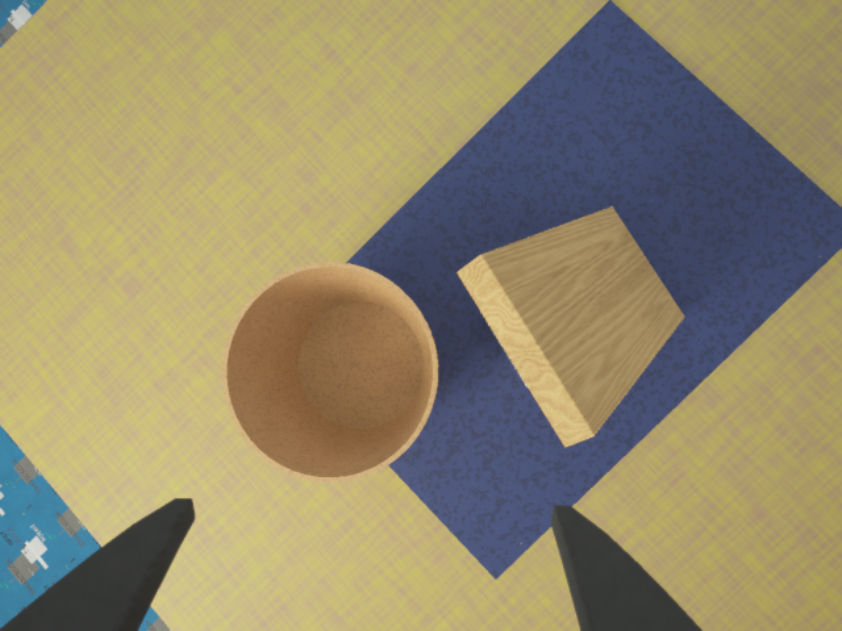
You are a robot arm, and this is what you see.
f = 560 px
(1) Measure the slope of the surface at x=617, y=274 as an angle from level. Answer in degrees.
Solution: 55
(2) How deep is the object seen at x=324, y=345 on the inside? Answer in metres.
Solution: 0.108
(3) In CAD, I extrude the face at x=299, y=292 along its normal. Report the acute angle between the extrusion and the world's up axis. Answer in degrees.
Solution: 83
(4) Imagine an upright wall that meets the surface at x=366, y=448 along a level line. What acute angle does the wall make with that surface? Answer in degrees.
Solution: 9
